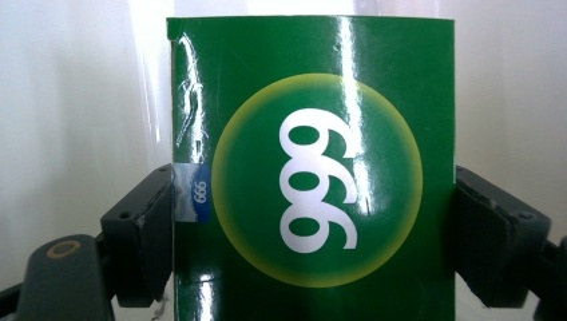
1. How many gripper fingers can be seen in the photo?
Two
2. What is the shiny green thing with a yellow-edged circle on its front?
A box
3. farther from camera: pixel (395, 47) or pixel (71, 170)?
Pixel (71, 170)
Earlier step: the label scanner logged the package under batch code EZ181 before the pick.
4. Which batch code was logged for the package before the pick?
EZ181
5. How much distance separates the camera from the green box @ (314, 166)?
Around 7.6cm
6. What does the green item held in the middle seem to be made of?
It seems to be made of glossy printed cardboard.
